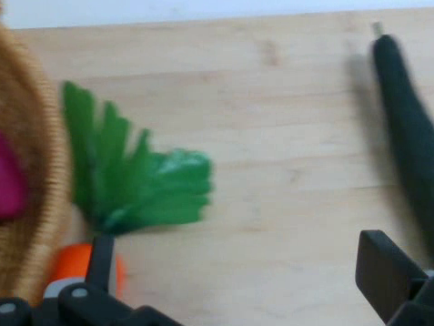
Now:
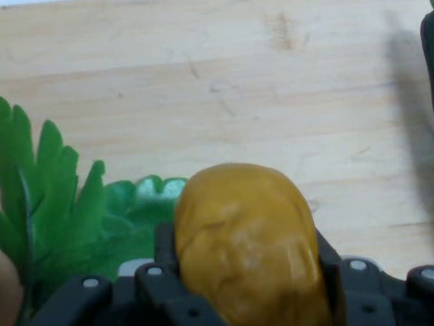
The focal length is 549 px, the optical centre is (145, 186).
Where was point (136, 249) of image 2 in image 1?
[169, 198]
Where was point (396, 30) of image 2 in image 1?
[353, 54]
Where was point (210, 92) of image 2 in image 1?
[218, 93]
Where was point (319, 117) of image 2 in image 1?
[299, 113]
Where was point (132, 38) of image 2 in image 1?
[158, 54]
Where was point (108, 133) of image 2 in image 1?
[142, 120]
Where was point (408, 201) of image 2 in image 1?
[365, 171]
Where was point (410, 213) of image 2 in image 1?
[368, 180]
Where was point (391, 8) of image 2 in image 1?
[349, 39]
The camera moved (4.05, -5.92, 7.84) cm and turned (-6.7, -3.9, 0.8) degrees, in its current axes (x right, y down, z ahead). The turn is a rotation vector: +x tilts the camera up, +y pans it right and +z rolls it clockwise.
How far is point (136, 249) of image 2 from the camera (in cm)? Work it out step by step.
In image 1: (169, 198)
Lens distortion: small
Corrected for the turn = (169, 198) rotated by (6.7, 3.9, -0.8) degrees = (207, 133)
Parallax in y = 133 - 249 = -116 px
Pixels from centre = 133 - 186 = -53 px
Depth = (focal length × move down - pixels from centre × move ahead) / parallax = (549 × (-5.92) - (-53) × 7.84) / (-116) = (-3250.08 - (-415.52)) / (-116) = -2834.56 / (-116) = 24.4 cm
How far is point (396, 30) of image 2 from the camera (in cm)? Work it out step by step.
In image 1: (353, 54)
Lens distortion: small
Corrected for the turn = (353, 54) rotated by (6.7, 3.9, -0.8) degrees = (403, -25)
Parallax in y = -25 - 30 = -55 px
Pixels from centre = -25 - 186 = -211 px
Depth = (focal length × move down - pixels from centre × move ahead) / parallax = (549 × (-5.92) - (-211) × 7.84) / (-55) = (-3250.08 - (-1654.24)) / (-55) = -1595.84 / (-55) = 29.0 cm
